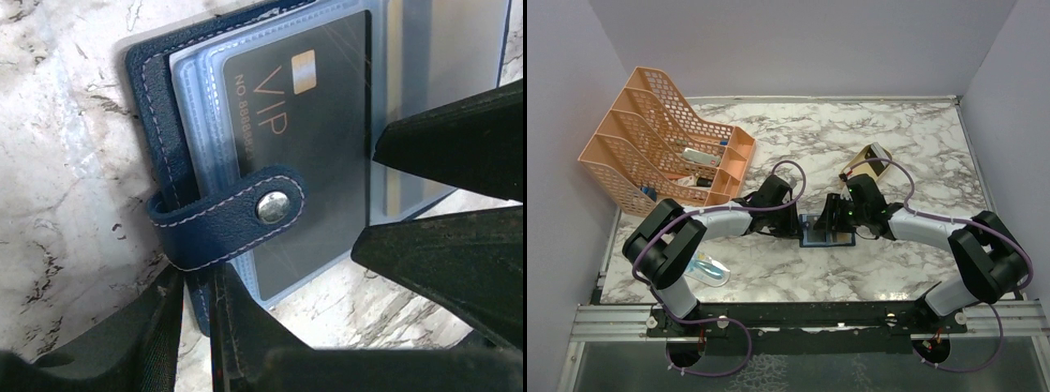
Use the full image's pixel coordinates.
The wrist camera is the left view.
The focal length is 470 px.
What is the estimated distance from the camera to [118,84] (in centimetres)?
11.5

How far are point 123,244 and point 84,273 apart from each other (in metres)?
0.014

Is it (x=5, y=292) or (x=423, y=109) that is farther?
(x=423, y=109)

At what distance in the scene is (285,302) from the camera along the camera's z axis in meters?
0.192

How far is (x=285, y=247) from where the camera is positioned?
0.159m

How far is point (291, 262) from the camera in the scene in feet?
0.539

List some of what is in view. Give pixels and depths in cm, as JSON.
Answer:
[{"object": "strap", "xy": [216, 227], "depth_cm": 12.1}]

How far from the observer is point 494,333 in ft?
0.424

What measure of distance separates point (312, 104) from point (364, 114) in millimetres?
25

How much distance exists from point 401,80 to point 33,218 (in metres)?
0.126

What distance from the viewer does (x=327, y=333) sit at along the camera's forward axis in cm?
22.1

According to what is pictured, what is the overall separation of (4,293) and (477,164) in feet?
0.496

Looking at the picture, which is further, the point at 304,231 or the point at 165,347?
the point at 304,231

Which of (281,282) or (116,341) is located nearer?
(116,341)

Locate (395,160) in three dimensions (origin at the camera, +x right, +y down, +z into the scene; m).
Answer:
(0.047, -0.012, 0.169)

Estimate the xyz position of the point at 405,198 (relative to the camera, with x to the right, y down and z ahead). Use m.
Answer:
(0.058, 0.001, 0.194)

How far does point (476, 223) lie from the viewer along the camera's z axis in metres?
0.116

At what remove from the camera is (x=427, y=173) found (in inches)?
6.68
